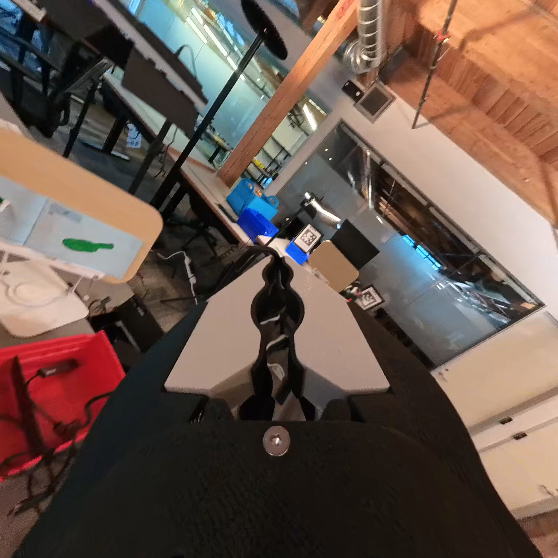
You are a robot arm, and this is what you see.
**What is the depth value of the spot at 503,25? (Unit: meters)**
1.847

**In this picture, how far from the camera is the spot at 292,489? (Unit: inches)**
1.7

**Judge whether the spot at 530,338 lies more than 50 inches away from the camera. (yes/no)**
Yes.

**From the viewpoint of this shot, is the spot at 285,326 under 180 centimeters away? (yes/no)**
No.

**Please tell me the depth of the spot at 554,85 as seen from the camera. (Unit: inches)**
70.2

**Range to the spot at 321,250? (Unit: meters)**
1.662

